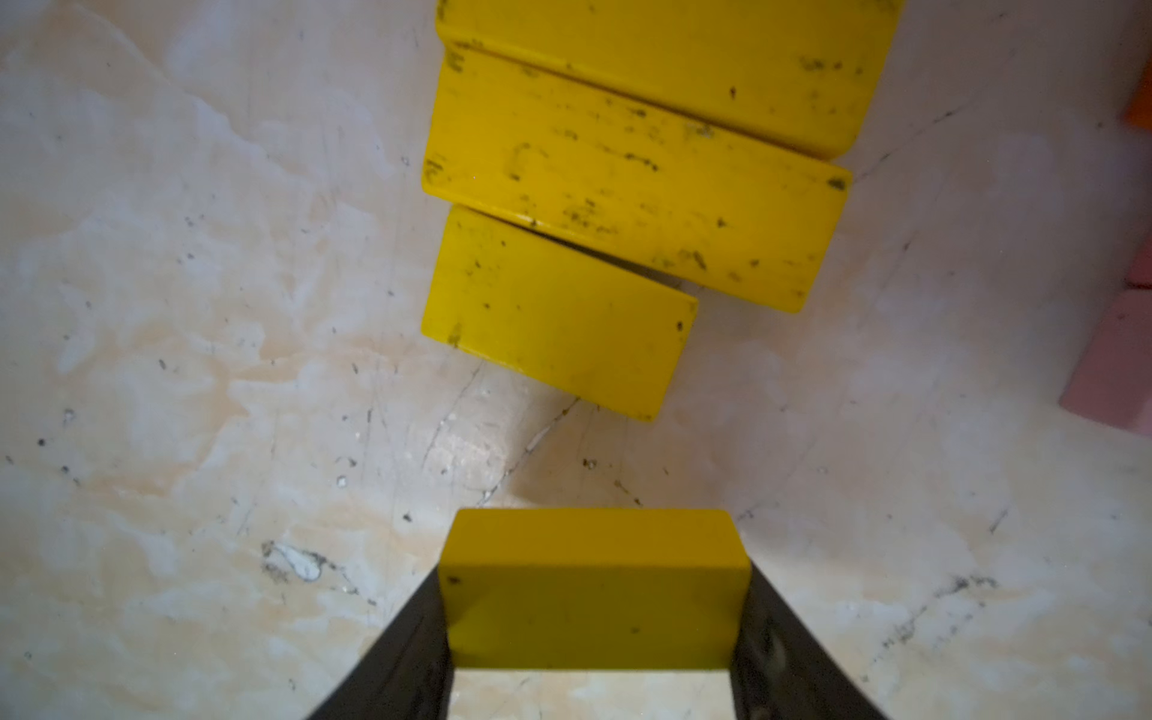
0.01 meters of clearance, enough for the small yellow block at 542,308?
no
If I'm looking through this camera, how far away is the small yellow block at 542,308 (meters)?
0.095
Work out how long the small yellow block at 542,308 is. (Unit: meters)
0.060
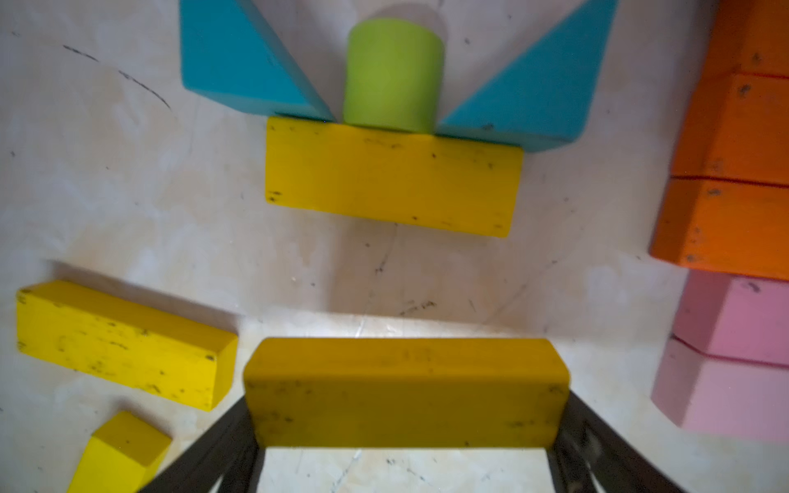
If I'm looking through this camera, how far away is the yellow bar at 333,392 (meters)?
0.076
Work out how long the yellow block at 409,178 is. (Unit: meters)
0.090
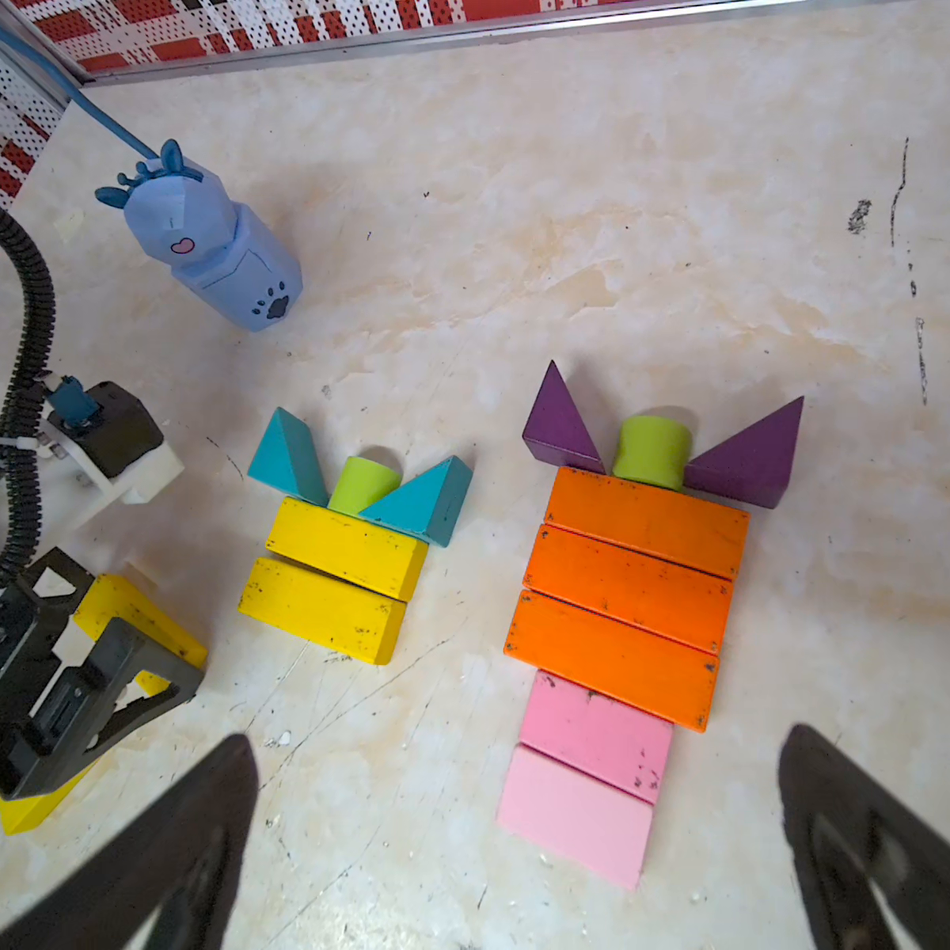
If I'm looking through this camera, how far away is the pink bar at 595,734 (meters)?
0.221
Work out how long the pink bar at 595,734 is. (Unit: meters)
0.059
